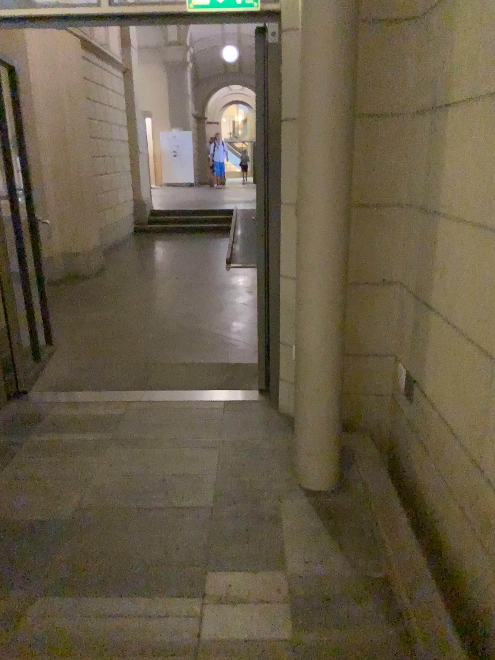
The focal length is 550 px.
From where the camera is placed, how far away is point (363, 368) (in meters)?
3.01

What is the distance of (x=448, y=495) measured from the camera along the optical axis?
211cm

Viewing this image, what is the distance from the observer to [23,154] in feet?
12.0

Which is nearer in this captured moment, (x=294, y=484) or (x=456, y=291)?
(x=456, y=291)

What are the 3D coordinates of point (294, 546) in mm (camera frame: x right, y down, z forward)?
(187, 883, 2158)

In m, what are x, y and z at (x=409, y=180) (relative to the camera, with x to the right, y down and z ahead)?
(0.75, -0.65, 2.52)

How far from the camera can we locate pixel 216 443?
2.93 metres

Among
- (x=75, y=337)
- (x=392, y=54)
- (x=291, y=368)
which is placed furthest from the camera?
(x=75, y=337)

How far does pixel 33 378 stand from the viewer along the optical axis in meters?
3.63

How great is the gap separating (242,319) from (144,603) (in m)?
3.23

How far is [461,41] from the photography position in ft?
6.26

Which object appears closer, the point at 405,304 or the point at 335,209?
the point at 335,209

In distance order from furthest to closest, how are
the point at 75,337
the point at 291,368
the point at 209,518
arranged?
1. the point at 75,337
2. the point at 291,368
3. the point at 209,518

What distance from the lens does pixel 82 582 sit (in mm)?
1979

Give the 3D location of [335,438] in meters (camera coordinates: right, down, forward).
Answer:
(0.44, 0.57, 2.68)

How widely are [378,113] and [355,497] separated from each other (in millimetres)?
1776

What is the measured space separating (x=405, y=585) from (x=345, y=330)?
1.40 meters

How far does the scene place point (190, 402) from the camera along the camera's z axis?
342 cm

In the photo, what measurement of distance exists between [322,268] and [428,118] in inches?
32.2

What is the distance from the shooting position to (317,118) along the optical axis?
2039 mm

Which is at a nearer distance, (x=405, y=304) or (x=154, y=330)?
(x=405, y=304)

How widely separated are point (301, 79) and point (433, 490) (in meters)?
1.93

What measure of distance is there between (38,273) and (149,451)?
1.60 metres
